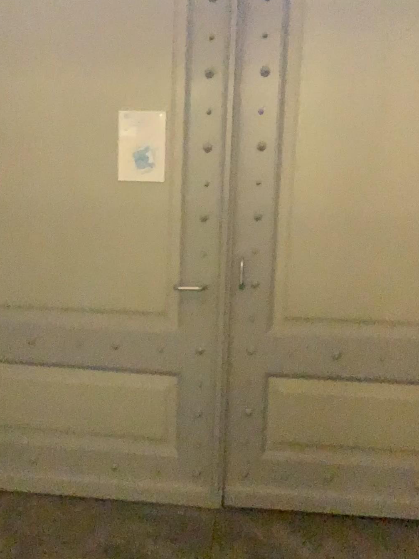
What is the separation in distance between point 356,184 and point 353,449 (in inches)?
47.4

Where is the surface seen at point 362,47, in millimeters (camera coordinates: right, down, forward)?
(643, -977, 2842)

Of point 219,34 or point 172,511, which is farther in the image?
point 172,511

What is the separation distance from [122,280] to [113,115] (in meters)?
0.73

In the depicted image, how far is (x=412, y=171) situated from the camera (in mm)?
2902

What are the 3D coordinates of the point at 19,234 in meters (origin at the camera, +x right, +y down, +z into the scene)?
(-0.87, -0.21, 3.05)

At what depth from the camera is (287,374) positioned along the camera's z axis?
120 inches

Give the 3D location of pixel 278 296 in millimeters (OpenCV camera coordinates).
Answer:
(309, 77, 3014)

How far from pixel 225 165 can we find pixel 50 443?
5.07 feet

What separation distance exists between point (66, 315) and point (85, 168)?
678 mm

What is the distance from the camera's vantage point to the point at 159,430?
3.11 metres

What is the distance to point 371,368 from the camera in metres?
3.03

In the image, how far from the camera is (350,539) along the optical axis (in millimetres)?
2938

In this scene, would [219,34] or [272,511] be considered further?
[272,511]

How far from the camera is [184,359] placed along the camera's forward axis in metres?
3.05

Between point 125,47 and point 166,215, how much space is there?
0.74 m

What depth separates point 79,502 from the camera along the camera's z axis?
3.15 meters

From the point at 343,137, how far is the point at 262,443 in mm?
1425

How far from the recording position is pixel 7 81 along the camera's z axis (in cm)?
295

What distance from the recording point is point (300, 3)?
2.82 meters
